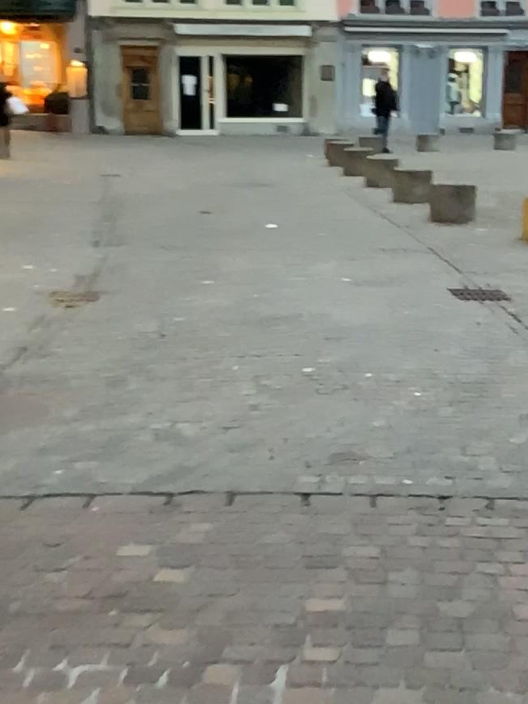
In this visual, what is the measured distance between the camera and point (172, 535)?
4.03 m

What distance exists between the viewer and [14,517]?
426 cm

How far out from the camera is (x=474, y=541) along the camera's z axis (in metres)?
3.94

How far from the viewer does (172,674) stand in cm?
303
